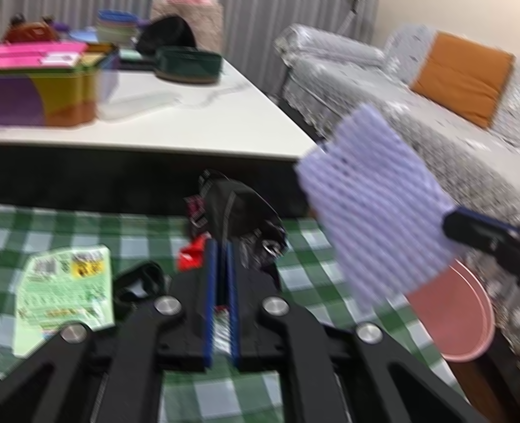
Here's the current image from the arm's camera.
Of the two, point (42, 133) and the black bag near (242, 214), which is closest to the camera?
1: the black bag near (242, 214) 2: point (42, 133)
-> 1
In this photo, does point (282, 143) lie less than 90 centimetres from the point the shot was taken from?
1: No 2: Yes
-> 2
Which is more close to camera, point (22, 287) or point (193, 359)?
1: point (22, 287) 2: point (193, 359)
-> 2
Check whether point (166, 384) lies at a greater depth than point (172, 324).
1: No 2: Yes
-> 2
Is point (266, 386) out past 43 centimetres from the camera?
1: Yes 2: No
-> 2
